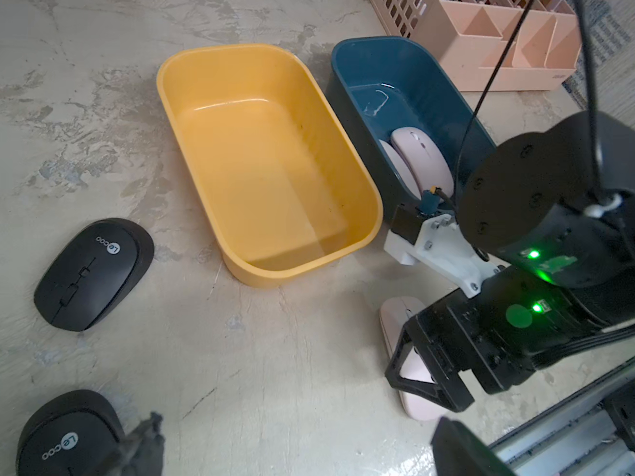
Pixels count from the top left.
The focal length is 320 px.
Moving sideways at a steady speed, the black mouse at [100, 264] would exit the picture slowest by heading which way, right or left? Right
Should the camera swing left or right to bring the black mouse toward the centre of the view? Left
